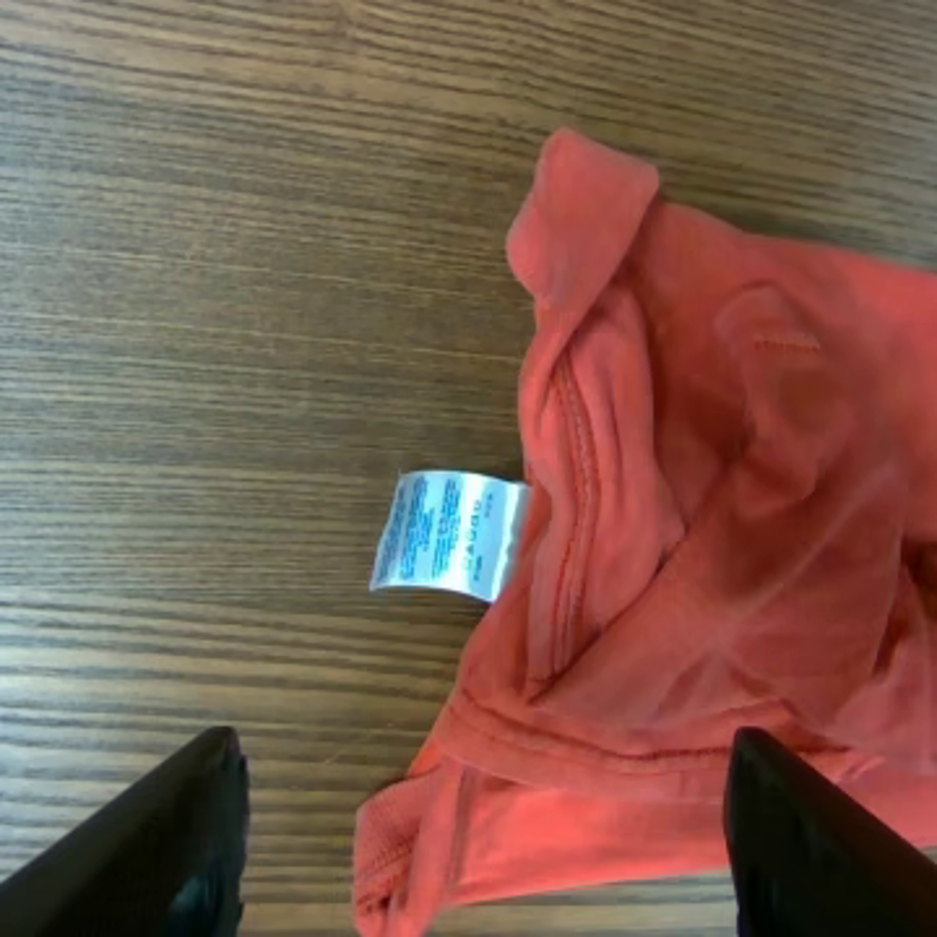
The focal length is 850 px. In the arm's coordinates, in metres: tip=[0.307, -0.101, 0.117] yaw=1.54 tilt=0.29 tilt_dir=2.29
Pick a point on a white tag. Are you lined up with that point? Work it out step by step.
White tag: pixel (459, 508)
Spot straight below the gripper: (381, 474)
Gap right in the picture ≈ 0.020 m
Gap up in the picture ≈ -0.008 m
Picture right, in the arm's axes = (cos(yaw), sin(yaw)) = (cos(1.54), sin(1.54)) = (0.031, 1.000)
Picture up, in the arm's axes = (-sin(yaw), cos(yaw)) = (-1.000, 0.031)
Move = gap right × picture right + gap up × picture up = 0.020 × (0.031, 1.000) + (-0.008) × (-1.000, 0.031) = (0.009, 0.020) m
Goal = tip + move = (0.307, -0.101) + (0.009, 0.020) = (0.316, -0.081) m
Distance to move = √(0.009² + 0.020²) = 0.022 m
Lined up (within 0.02 m)? 0.022 ≥ 0.02, so no
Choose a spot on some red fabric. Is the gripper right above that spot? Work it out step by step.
Red fabric: pixel (894, 547)
Spot straight below the gripper: (381, 474)
Gap right in the picture ≈ 0.133 m
Gap up in the picture ≈ -0.018 m
Picture right, in the arm's axes = (cos(yaw), sin(yaw)) = (cos(1.54), sin(1.54)) = (0.031, 1.000)
Picture up, in the arm's axes = (-sin(yaw), cos(yaw)) = (-1.000, 0.031)
Move = gap right × picture right + gap up × picture up = 0.133 × (0.031, 1.000) + (-0.018) × (-1.000, 0.031) = (0.022, 0.132) m
Goal = tip + move = (0.307, -0.101) + (0.022, 0.132) = (0.329, 0.031) m
Distance to move = √(0.022² + 0.132²) = 0.134 m
Lined up (within 0.02 m)? 0.134 ≥ 0.02, so no
